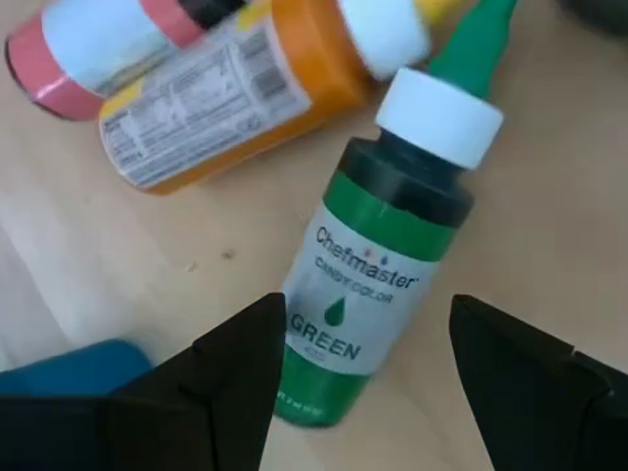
### Would a person facing the camera see the green bottle at (390, 216) to the right of the orange bottle at (285, 67)?
No.

### Trimming the picture from its right side, which would disappear sooner: the green bottle at (390, 216) or the orange bottle at (285, 67)?
The green bottle.

